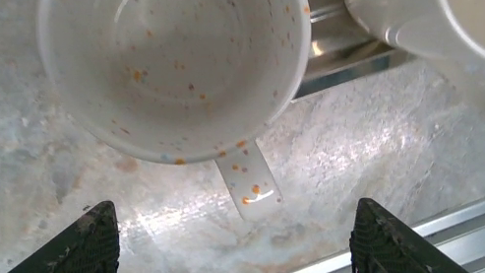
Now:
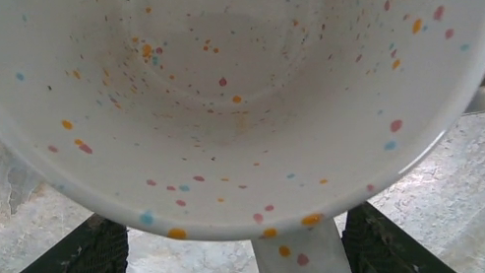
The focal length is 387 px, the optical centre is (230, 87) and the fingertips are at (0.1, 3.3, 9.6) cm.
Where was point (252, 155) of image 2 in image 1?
[214, 126]
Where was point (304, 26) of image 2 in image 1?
[238, 41]
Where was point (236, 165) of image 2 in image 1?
[205, 132]
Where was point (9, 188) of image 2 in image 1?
[54, 186]
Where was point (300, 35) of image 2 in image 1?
[237, 48]
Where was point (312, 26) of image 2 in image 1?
[243, 40]
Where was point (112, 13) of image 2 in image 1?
[110, 54]
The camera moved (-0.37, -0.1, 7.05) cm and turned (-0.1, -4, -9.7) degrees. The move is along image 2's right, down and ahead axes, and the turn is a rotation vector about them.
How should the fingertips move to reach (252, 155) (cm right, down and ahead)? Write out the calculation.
Match in image 1: (214, 126)
Lens distortion: small
Corrected for the turn = (214, 126) rotated by (0.1, 4, 9.7) degrees = (235, 124)
Disparity in y = 124 - 155 = -31 px
Pixels from centre = 124 - 87 = 37 px
Depth = (focal length * move down - pixels from centre * move ahead) / disparity = (387 * (-0.1) - 37 * 7.05) / (-31) = (-38.7 - 260.85) / (-31) = -299.55 / (-31) = 9.7 cm
Right of the camera = (x - centre x) * depth / focal length = (252 - 230) * 9.7 / 387 = 0.6 cm
Down from the camera = (y - centre y) * depth / focal length = (155 - 87) * 9.7 / 387 = 1.7 cm
From the fingertips = (right, down, depth) - fingertips = (0.6, 1.7, 9.7) - (0.1, 3.3, 9.6) = (0.5, -1.6, 0.1) cm
Would the fingertips close on that exact spot? maybe
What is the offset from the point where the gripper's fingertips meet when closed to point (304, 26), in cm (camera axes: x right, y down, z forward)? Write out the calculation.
Match in image 1: (238, 41)
Lens distortion: small
Corrected for the turn = (238, 41) rotated by (0.1, 4, 9.7) degrees = (273, 44)
Disparity in x = 273 - 304 = -31 px
Pixels from centre = 273 - 230 = 43 px
Depth = (focal length * move right - pixels from centre * move ahead) / disparity = (387 * (-0.37) - 43 * 7.05) / (-31) = (-143.19 - 303.15) / (-31) = -446.34 / (-31) = 14.4 cm
Right of the camera = (x - centre x) * depth / focal length = (304 - 230) * 14.4 / 387 = 2.8 cm
Down from the camera = (y - centre y) * depth / focal length = (26 - 87) * 14.4 / 387 = -2.3 cm
From the fingertips = (right, down, depth) - fingertips = (2.8, -2.3, 14.4) - (0.1, 3.3, 9.6) = (2.7, -5.6, 4.8) cm
Would the fingertips close on that exact spot? no
